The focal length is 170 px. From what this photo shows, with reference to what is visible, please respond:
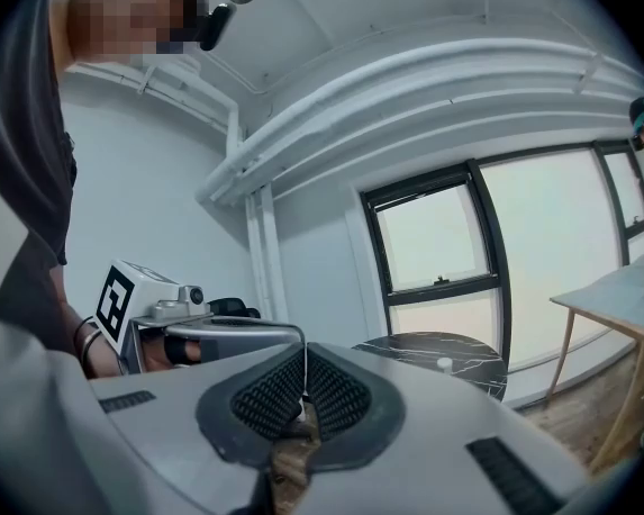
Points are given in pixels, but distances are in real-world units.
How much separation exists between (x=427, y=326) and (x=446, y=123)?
146.9cm

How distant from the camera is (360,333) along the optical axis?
108.9cm

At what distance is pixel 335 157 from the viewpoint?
118.0cm

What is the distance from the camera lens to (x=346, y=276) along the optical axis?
3.761 feet

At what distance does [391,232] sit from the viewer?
52.53 inches

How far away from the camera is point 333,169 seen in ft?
3.93

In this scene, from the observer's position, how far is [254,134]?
2.671ft

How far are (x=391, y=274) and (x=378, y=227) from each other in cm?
39.3

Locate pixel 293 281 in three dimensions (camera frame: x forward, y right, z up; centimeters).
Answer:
(134.4, -22.4, -19.5)

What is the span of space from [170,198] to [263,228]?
2.548 ft

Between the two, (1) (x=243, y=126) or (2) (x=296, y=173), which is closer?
(2) (x=296, y=173)

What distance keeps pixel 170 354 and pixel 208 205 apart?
1547mm

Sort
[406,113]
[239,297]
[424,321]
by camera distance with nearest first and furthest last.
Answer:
1. [406,113]
2. [424,321]
3. [239,297]

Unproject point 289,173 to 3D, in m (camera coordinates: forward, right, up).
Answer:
(1.257, -0.253, 0.668)

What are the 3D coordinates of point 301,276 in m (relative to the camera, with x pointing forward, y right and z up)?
(1.311, -0.156, -0.145)

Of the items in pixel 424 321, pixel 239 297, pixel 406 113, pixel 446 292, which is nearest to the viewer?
pixel 406 113

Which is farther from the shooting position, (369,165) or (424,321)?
(424,321)

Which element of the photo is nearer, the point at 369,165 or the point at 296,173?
the point at 369,165

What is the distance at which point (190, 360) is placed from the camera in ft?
0.33

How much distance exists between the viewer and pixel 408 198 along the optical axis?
1.21 m

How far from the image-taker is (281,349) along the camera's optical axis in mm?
99

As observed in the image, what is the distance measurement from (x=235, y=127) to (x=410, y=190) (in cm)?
143.5

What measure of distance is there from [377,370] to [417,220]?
1.41 meters
